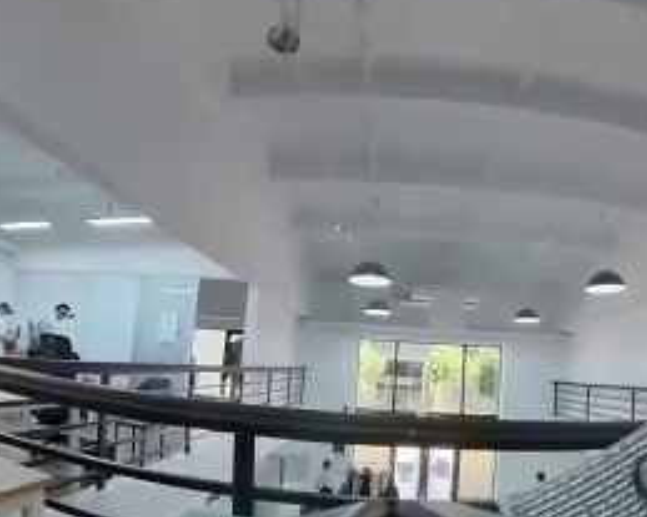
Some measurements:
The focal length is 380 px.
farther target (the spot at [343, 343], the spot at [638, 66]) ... the spot at [343, 343]
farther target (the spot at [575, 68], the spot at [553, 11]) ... the spot at [575, 68]
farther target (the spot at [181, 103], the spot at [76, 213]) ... the spot at [76, 213]
